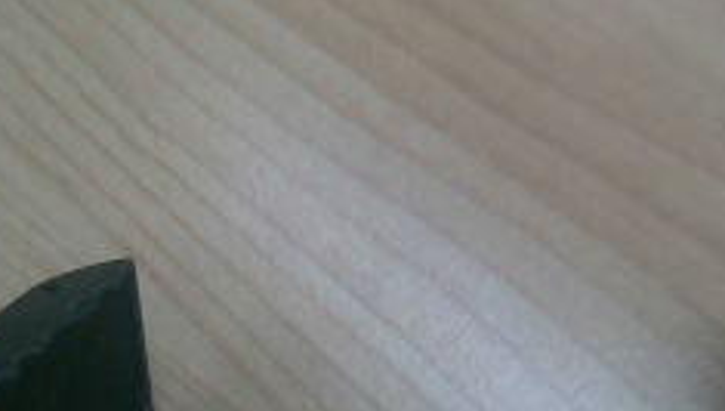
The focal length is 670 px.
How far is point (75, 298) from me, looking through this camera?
0.07 m.

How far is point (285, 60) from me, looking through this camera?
0.14 m.

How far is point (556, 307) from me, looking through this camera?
0.11 m.

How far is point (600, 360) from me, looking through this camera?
0.10 m.

